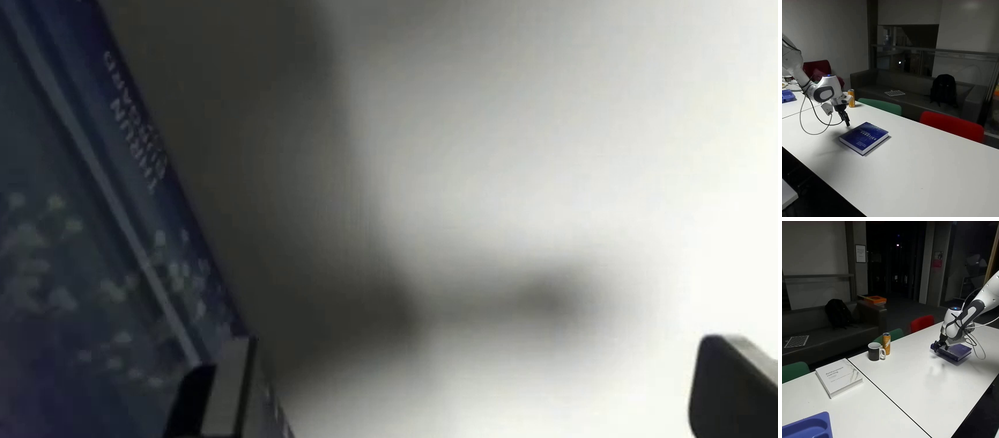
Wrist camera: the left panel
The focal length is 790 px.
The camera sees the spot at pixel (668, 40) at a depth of 18 centimeters.
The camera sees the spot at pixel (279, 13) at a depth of 18 centimeters.
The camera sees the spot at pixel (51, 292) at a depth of 17 centimeters.
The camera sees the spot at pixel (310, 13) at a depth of 18 centimeters.
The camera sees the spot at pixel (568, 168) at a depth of 20 centimeters.
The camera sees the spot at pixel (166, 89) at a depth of 18 centimeters.
